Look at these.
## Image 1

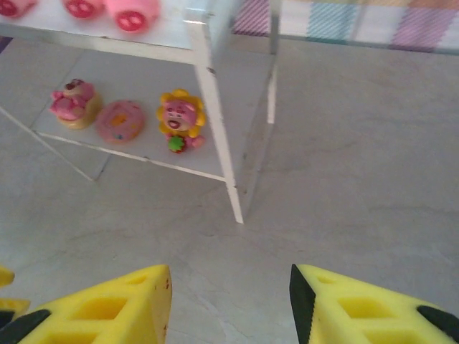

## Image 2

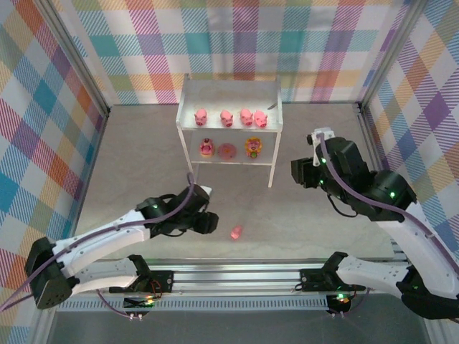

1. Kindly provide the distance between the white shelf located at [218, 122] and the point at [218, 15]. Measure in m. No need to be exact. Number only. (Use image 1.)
0.08
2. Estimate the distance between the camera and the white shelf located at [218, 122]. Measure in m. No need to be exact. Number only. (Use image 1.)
0.21
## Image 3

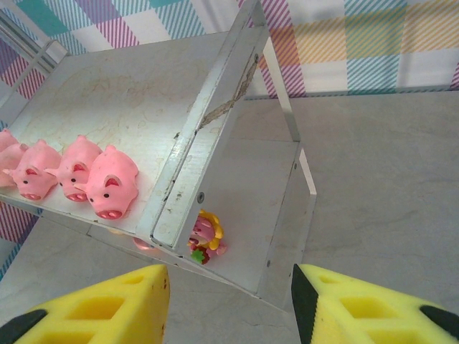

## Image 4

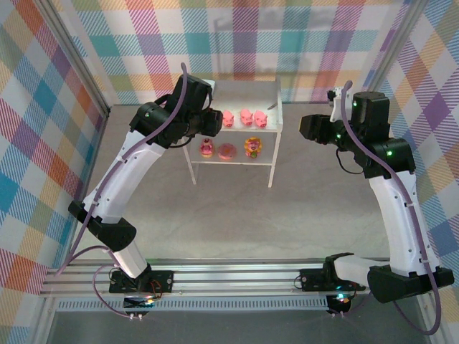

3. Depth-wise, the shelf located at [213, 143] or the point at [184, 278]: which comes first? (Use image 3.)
shelf located at [213, 143]
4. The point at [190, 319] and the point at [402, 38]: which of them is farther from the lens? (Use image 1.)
point at [402, 38]
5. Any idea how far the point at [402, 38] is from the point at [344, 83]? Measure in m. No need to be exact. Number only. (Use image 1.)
0.16
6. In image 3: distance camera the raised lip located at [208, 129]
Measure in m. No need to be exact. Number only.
0.20
